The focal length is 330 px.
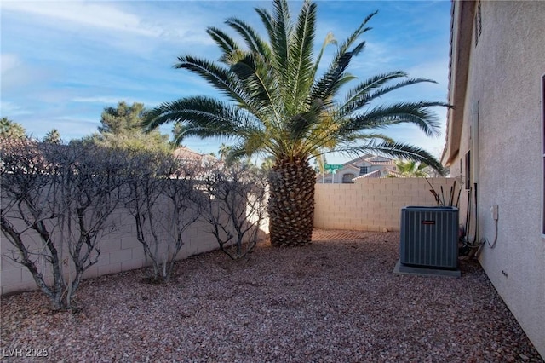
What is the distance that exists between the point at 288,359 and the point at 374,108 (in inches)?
238

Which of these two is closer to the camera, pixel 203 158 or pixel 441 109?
pixel 203 158

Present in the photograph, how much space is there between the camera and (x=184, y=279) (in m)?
5.43

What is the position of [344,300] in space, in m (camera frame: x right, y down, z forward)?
(0.99, 1.63, 4.46)

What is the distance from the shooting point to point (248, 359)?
9.70ft

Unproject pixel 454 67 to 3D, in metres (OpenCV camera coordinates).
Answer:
(4.90, -3.06, 8.77)

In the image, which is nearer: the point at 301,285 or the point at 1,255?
the point at 1,255

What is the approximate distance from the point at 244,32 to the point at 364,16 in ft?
9.19

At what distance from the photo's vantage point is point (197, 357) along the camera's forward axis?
2.97 meters

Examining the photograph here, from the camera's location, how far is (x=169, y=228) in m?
6.29

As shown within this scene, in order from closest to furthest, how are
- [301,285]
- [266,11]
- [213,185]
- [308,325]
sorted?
[308,325] → [301,285] → [213,185] → [266,11]

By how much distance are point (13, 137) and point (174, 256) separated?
2.84 meters

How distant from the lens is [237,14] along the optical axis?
306 inches

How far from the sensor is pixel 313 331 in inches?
138

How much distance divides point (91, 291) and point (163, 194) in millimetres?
2036

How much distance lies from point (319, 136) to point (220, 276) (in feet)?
14.5

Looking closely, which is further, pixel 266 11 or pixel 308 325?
pixel 266 11

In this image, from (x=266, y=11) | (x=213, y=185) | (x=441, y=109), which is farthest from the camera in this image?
(x=441, y=109)

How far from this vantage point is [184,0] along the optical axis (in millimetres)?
7680

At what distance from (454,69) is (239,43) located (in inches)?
228

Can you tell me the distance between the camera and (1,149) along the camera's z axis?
3334mm

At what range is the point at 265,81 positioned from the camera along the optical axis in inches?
282

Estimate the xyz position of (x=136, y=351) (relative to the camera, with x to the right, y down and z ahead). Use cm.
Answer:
(-127, 159, 305)
